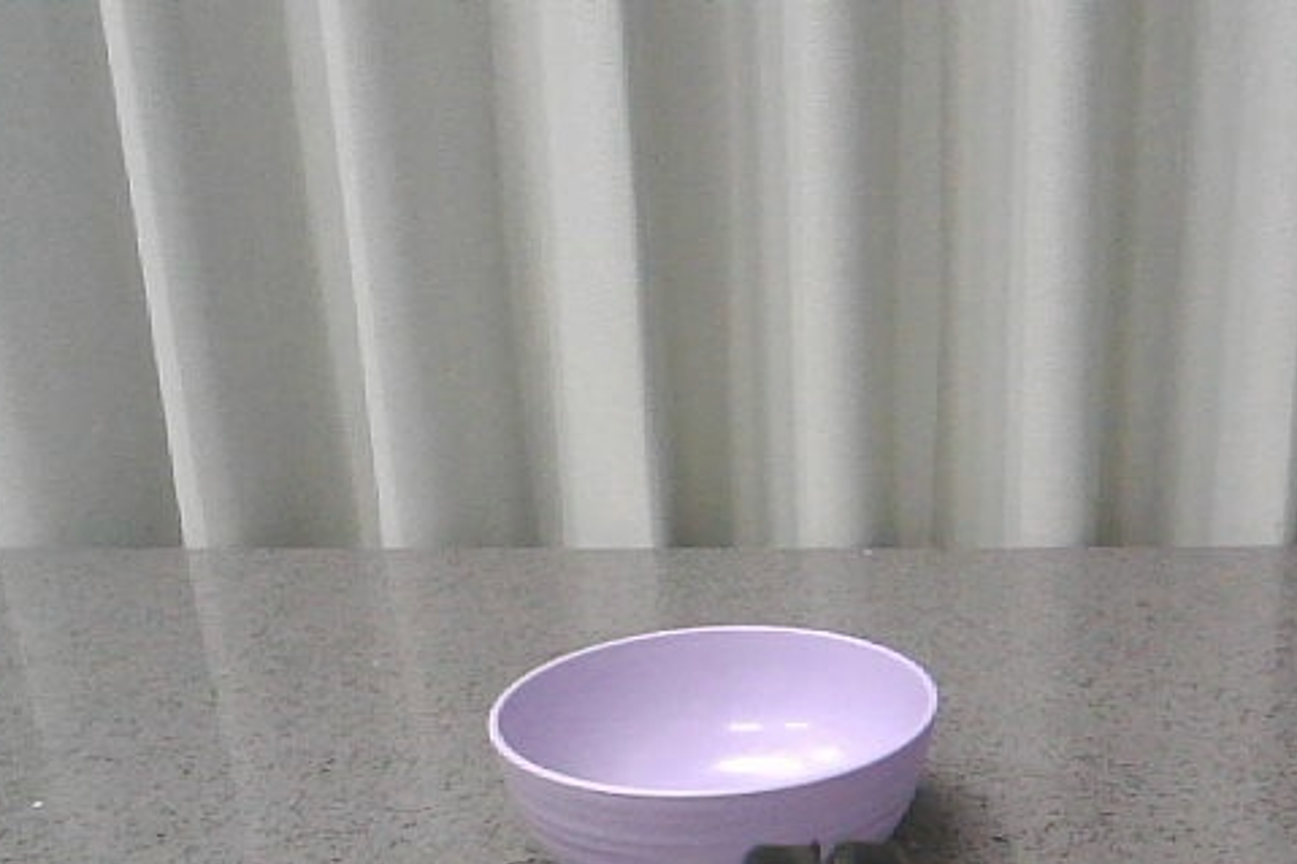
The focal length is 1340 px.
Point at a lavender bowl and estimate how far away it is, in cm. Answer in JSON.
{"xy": [662, 751], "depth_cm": 45.0}
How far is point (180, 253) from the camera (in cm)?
77.8
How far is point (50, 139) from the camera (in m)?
0.786
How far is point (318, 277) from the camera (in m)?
0.810
